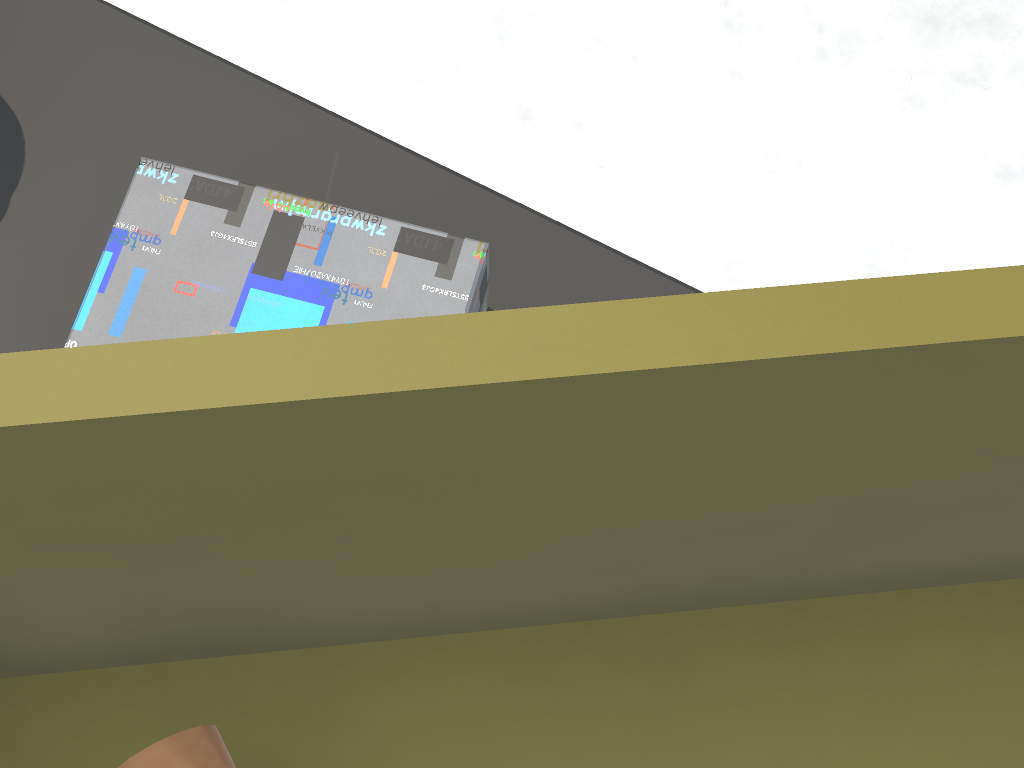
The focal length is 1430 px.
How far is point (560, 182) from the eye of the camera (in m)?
1.31

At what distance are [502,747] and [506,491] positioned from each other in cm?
12.0

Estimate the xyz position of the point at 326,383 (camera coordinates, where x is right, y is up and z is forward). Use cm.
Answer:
(-2.3, 0.0, 17.8)

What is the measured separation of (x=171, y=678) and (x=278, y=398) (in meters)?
0.17

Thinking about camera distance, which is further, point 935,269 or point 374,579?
point 935,269

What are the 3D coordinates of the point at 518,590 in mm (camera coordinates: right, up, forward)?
(1, -43, 297)

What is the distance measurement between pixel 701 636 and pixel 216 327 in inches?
5.24

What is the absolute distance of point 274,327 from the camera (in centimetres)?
32.4

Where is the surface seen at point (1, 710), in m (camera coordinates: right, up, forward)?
(-0.117, -0.075, 0.327)

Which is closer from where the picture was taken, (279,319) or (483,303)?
(279,319)

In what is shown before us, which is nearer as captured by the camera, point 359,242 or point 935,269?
point 359,242

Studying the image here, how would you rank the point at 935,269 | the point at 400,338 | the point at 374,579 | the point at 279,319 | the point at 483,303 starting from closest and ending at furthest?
1. the point at 400,338
2. the point at 374,579
3. the point at 279,319
4. the point at 483,303
5. the point at 935,269

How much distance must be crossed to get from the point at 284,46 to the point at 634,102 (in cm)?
33.5

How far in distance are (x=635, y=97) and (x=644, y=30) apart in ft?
0.24

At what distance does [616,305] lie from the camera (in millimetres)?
183

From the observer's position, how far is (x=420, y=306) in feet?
1.07

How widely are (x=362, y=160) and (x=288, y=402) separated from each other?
0.21m

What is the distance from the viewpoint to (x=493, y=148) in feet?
4.34

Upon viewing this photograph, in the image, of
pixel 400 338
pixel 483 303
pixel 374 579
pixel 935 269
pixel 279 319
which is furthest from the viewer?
pixel 935 269

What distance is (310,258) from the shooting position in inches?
12.99

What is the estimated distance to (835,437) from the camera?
0.710 ft

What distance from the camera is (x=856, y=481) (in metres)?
0.24

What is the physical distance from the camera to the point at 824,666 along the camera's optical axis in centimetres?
33.4
